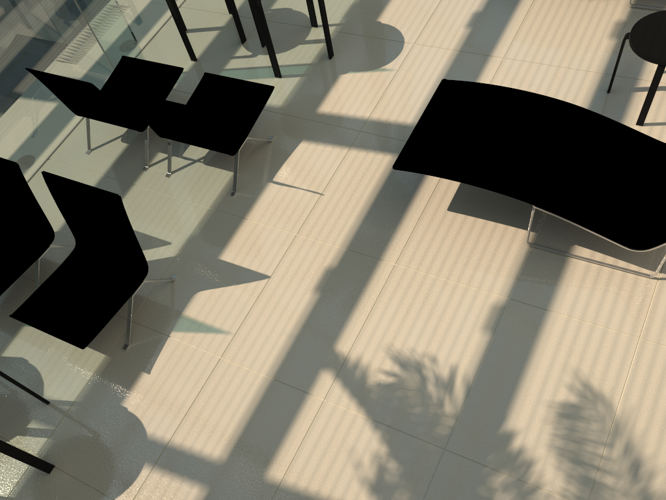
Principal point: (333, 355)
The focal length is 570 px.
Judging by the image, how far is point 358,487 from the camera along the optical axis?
337 centimetres

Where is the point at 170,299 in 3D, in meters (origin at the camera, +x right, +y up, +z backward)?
(-1.22, 0.42, -4.25)

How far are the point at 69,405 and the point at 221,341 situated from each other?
115 cm

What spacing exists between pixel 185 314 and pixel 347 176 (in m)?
1.68

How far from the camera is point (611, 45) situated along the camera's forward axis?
4.68 m

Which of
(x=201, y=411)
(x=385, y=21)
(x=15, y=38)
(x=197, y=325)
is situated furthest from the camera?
(x=385, y=21)

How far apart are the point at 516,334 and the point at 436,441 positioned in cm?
88

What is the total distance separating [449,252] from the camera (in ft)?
13.2

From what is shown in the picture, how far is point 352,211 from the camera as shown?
4.34 metres

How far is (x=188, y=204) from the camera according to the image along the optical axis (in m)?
4.66

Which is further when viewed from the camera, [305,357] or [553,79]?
[553,79]

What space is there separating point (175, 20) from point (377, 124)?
7.15 feet

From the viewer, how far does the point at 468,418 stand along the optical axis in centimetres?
344

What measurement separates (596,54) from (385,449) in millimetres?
3764

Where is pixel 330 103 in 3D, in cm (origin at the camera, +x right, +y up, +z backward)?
(-2, 219, -493)

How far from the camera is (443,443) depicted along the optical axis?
11.2 feet

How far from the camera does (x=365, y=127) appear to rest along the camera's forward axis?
15.5 ft

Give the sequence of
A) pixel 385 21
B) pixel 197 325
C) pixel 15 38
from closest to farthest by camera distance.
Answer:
1. pixel 197 325
2. pixel 15 38
3. pixel 385 21

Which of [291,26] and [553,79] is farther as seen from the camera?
[291,26]

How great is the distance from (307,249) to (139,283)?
1238 mm

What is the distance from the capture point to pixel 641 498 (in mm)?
3082

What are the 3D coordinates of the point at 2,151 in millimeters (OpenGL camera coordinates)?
(-2811, 1738, -4829)

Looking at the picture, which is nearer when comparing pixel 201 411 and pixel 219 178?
pixel 201 411
